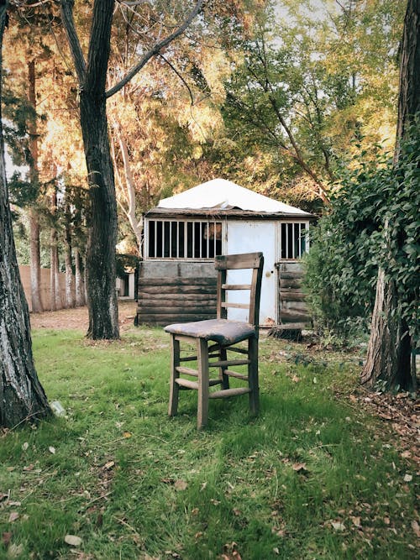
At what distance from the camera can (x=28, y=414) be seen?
339cm

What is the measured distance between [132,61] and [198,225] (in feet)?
23.8

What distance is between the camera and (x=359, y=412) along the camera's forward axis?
3.93 meters

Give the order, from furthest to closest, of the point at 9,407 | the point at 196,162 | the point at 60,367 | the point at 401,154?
the point at 196,162
the point at 60,367
the point at 401,154
the point at 9,407

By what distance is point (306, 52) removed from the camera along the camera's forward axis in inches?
672

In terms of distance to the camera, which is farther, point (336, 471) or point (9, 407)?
point (9, 407)

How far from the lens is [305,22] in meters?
16.6

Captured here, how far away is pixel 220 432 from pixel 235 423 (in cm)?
20

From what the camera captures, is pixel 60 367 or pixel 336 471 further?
pixel 60 367

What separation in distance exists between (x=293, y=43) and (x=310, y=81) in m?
1.74

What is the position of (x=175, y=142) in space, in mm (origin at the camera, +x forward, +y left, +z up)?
(16906, 1424, 5628)

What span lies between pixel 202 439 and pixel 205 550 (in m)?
1.16

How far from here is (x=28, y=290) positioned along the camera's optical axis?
17.5 m

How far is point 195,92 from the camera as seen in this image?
13273 mm

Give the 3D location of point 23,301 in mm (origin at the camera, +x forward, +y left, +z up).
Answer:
(3512, 1586, -185)

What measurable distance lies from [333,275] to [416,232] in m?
1.98

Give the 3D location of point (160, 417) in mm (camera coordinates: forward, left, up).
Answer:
(3742, 452, -1246)

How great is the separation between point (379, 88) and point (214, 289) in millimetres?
9056

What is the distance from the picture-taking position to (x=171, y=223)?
444 inches

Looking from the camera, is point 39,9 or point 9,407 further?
point 39,9

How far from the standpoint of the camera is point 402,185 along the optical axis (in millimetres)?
4090

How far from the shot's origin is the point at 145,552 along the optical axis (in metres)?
2.16

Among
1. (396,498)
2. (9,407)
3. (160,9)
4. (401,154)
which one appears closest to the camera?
(396,498)
